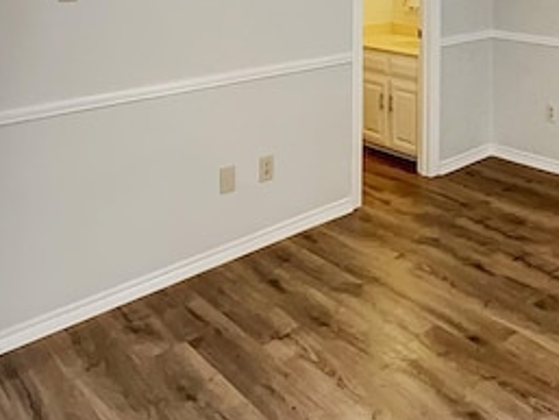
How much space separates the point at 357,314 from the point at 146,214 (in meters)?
1.01

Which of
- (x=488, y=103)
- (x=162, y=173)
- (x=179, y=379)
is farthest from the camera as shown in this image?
(x=488, y=103)

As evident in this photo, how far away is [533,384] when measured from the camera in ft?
8.30

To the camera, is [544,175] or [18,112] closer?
[18,112]

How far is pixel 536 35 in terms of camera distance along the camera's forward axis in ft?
15.0

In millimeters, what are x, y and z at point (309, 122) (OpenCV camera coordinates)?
(170, -465, 3919)

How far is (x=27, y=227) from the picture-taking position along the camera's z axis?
118 inches

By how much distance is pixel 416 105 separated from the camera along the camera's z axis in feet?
15.6

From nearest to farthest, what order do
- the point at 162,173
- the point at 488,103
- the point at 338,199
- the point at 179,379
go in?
the point at 179,379
the point at 162,173
the point at 338,199
the point at 488,103

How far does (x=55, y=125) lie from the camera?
3.00 meters

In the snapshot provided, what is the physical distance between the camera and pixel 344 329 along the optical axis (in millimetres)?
2994

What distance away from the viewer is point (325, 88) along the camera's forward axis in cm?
394

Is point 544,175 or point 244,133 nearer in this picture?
point 244,133

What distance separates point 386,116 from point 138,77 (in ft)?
7.64

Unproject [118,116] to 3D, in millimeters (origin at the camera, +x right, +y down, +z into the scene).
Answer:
(-639, -394, 3168)

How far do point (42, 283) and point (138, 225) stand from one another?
0.44 metres

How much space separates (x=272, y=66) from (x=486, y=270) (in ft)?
4.69

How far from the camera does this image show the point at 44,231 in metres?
3.06

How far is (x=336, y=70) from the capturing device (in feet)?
13.0

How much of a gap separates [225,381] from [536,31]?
10.3 feet

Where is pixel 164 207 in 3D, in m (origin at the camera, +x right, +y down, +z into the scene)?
(-0.49, -0.02, 3.41)

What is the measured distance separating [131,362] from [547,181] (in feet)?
9.43
